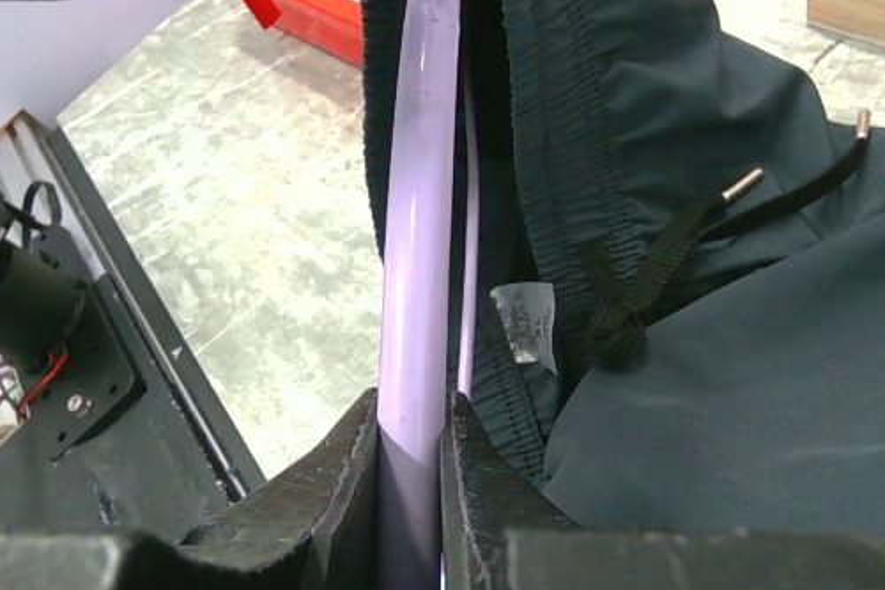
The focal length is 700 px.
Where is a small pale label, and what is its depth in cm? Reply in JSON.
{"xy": [524, 303], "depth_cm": 26.0}
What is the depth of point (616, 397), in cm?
24.4
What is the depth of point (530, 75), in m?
0.231
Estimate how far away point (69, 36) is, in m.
0.617
